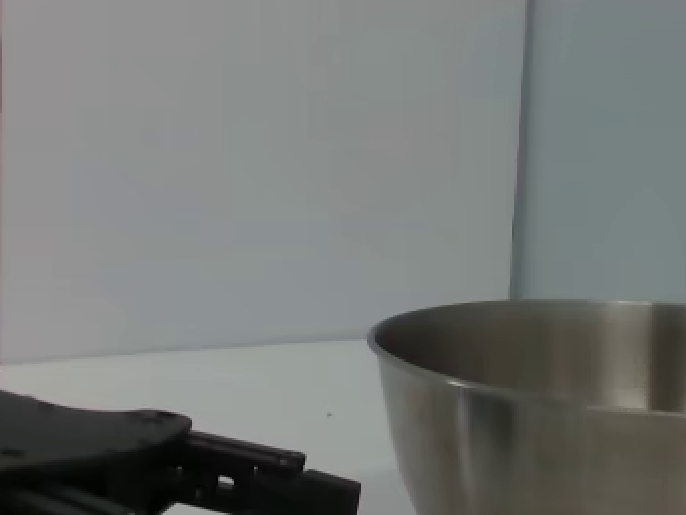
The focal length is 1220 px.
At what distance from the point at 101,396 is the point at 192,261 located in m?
0.171

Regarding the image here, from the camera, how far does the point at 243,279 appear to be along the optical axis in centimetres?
92.2

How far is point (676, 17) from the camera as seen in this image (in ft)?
2.787

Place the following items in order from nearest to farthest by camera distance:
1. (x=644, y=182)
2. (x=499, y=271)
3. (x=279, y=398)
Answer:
(x=279, y=398) < (x=644, y=182) < (x=499, y=271)

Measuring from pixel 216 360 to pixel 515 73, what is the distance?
34.6 cm

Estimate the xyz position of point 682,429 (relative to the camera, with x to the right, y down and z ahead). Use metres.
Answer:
(0.095, 0.048, 0.337)

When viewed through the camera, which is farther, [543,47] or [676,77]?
[543,47]

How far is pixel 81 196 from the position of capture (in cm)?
85.8

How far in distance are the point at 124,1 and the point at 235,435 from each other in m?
0.336

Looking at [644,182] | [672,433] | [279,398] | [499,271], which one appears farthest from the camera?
[499,271]

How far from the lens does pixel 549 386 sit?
53.0 cm

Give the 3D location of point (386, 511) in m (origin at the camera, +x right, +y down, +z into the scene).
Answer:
(0.019, 0.112, 0.541)

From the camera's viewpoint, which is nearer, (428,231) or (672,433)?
(672,433)

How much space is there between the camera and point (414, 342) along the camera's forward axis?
0.490 m

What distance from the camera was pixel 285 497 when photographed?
14.89 inches

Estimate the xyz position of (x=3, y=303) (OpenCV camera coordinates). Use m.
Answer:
(-0.224, 0.030, 0.847)

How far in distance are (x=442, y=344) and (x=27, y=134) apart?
429 millimetres

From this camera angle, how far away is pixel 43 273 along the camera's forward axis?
0.855 m

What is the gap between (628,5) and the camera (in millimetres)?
895

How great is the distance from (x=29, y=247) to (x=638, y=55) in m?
0.452

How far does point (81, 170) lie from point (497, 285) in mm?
362

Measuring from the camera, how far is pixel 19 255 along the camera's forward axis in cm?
84.6

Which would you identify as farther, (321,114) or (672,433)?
(321,114)
